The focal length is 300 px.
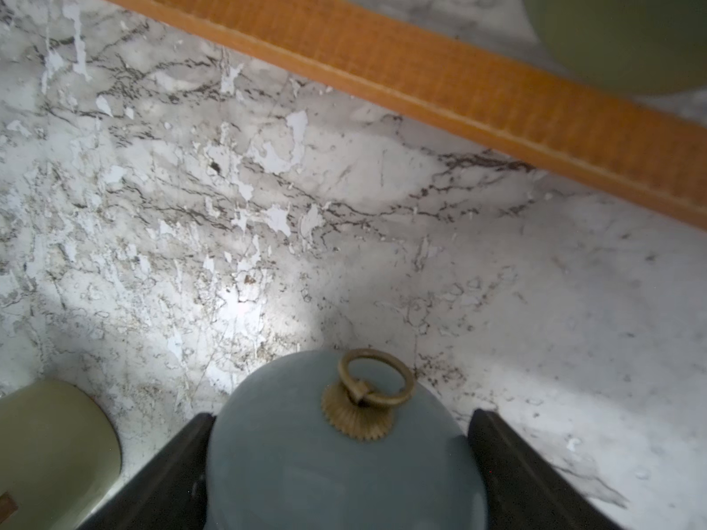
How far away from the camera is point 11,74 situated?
12.8 centimetres

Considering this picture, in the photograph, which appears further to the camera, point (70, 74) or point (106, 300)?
point (106, 300)

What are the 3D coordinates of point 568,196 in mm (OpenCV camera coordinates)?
(73, -22, 105)

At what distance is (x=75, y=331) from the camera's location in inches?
6.14

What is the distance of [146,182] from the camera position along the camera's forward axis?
12.9 centimetres

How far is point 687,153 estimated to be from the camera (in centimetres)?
7.9

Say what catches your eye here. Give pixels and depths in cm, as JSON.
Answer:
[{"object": "tilted blue canister", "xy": [338, 462], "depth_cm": 6.3}]

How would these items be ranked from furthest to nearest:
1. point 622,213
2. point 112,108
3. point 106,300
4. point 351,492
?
point 106,300 > point 112,108 > point 622,213 > point 351,492

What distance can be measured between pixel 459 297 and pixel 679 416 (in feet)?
0.29

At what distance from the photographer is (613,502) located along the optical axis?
0.13 m

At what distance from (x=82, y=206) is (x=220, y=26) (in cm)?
11.3

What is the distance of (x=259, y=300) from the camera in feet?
0.44

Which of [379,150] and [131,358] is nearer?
[379,150]

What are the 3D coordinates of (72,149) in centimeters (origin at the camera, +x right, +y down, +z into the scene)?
(-13.2, -5.1, 13.2)

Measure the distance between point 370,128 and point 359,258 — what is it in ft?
0.15

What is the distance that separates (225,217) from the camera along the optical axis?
0.13 m

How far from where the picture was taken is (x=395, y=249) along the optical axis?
11.8cm

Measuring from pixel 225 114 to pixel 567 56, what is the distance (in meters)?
0.11
